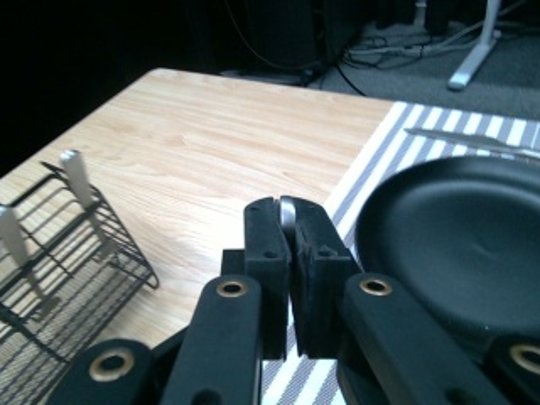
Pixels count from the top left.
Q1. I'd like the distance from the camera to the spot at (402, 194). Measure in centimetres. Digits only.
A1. 37

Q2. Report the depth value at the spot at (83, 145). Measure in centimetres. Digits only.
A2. 58

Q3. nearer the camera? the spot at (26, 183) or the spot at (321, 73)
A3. spot at (26, 183)

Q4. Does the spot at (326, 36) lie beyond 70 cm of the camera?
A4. yep

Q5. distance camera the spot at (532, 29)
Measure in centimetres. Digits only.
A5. 179

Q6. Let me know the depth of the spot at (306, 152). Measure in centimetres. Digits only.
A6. 47

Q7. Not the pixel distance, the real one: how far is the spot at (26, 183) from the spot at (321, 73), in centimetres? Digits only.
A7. 155

